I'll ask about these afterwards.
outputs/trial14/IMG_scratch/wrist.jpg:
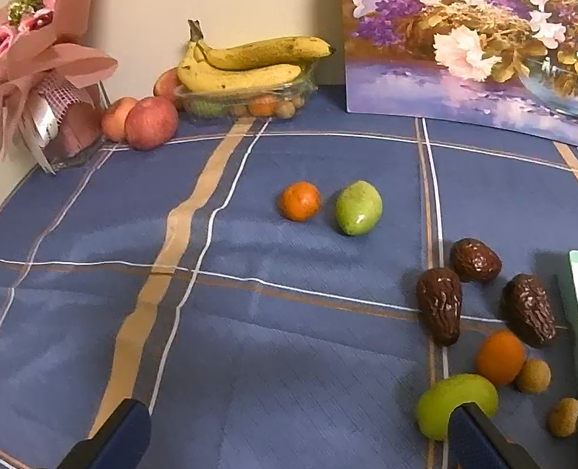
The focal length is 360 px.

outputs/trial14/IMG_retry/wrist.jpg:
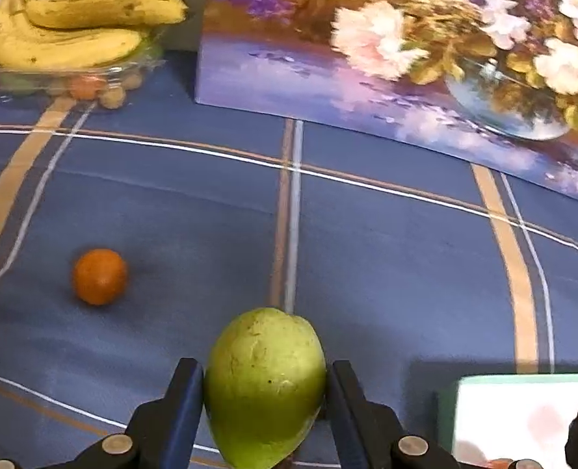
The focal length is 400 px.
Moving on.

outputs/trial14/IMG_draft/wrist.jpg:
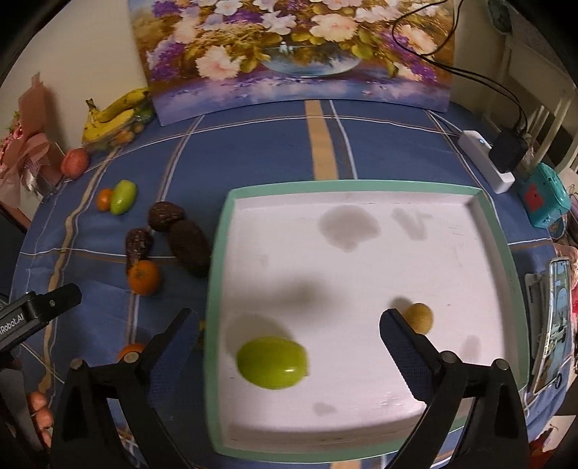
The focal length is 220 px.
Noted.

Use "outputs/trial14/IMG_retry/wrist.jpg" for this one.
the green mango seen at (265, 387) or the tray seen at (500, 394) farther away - the tray
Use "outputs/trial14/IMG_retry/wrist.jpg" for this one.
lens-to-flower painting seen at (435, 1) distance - 28.4 cm
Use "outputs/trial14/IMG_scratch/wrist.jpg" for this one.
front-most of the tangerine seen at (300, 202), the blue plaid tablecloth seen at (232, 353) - the blue plaid tablecloth
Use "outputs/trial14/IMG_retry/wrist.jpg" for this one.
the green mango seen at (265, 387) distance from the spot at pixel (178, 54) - 40.6 cm
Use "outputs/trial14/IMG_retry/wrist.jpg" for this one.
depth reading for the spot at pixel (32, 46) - 27.9 cm
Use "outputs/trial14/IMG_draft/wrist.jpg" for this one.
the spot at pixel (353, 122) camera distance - 27.9 cm
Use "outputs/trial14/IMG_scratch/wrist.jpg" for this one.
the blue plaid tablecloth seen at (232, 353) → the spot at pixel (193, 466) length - 8.3 cm
